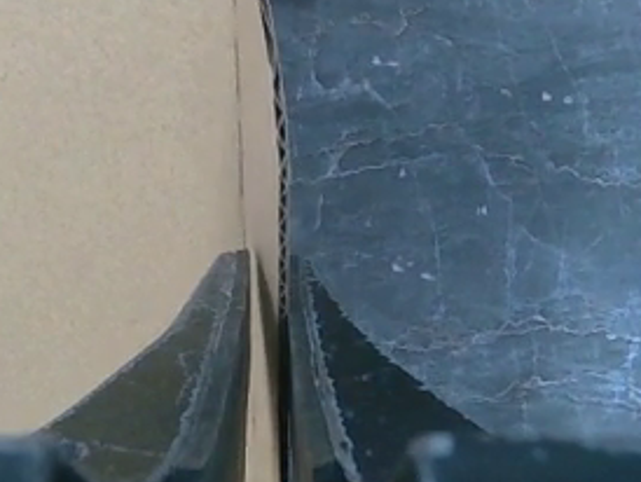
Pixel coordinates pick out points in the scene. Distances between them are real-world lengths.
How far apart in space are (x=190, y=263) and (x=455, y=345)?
122mm

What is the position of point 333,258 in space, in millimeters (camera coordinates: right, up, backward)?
(4, -5, -319)

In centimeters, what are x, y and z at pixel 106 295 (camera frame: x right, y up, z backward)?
(-5.4, -1.3, -22.9)

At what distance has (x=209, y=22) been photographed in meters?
0.177

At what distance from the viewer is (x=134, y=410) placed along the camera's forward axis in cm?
8.8

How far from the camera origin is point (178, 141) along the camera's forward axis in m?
0.197

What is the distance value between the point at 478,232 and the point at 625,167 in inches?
2.05

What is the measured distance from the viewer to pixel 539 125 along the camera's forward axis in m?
0.311

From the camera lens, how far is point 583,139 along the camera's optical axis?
307mm

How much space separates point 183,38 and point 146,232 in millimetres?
52

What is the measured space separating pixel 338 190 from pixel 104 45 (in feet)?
0.483

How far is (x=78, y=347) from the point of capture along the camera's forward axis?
0.796ft

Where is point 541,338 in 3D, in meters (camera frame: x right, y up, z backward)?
(0.070, -0.030, -0.300)

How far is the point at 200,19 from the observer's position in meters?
0.178

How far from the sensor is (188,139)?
19.6 centimetres

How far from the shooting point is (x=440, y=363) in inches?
12.02

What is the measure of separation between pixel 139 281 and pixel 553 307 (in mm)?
142

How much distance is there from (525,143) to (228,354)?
22.6cm
